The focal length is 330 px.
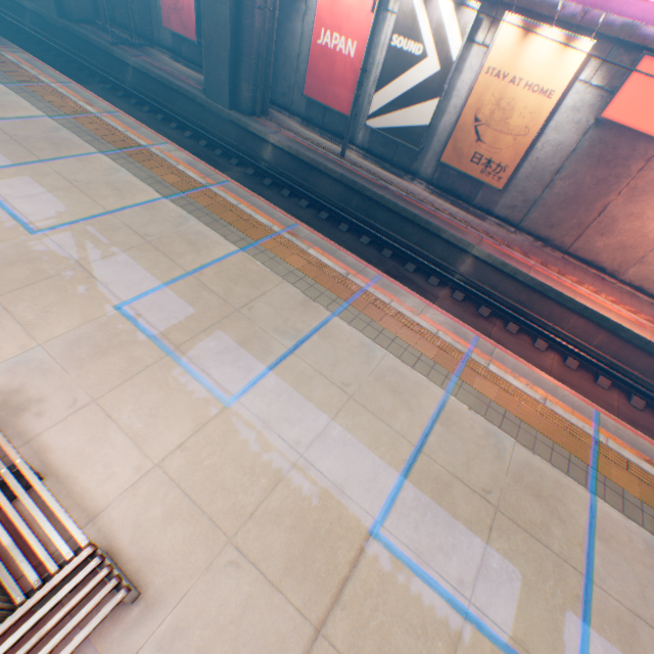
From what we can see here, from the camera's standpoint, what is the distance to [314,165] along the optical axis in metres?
14.0

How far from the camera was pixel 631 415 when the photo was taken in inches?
376

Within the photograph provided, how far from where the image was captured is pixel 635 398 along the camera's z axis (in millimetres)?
9867

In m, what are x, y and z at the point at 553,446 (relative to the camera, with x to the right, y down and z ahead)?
(4.57, 2.40, 6.60)

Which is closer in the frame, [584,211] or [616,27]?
[616,27]

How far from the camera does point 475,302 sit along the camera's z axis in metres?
11.6

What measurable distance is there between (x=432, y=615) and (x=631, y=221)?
1348cm

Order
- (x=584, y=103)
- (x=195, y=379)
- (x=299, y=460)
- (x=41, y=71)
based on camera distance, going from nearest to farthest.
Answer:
(x=299, y=460)
(x=195, y=379)
(x=584, y=103)
(x=41, y=71)

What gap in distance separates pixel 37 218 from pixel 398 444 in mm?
9297

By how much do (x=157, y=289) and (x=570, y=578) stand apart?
883cm

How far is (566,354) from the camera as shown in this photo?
10.6 m

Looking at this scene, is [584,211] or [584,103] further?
[584,211]

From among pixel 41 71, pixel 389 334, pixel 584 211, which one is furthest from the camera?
pixel 41 71

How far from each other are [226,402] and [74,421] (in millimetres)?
2157

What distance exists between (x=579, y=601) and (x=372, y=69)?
16.9m

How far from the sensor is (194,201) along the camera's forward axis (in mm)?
9500

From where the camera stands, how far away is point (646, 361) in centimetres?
1049

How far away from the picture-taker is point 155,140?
11539mm

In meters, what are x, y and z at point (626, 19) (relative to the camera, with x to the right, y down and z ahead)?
(8.52, -8.72, 9.29)

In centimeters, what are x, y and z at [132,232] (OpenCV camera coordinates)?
(-473, -229, 794)

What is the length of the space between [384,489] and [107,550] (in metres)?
3.79

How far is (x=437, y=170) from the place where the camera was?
13.8 m

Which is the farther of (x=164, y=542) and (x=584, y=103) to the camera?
(x=584, y=103)
